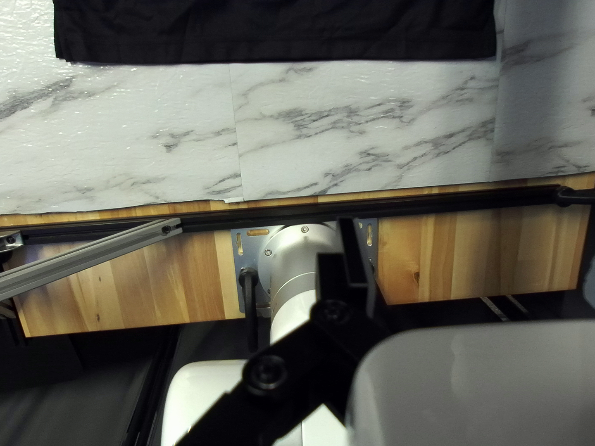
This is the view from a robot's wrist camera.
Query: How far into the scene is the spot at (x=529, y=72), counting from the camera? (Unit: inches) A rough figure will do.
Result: Roughly 20 inches.
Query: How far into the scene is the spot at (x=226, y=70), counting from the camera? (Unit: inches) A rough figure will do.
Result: Roughly 19 inches.
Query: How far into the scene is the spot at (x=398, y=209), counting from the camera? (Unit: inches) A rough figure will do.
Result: Roughly 21 inches.
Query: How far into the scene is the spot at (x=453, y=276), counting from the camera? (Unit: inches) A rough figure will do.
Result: Roughly 23 inches.
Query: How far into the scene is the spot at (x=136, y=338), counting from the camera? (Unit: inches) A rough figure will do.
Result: Roughly 41 inches.
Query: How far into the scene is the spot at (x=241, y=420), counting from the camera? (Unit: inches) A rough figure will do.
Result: Roughly 3 inches.
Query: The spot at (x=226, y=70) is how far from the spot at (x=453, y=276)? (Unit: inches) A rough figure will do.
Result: 16 inches or so.
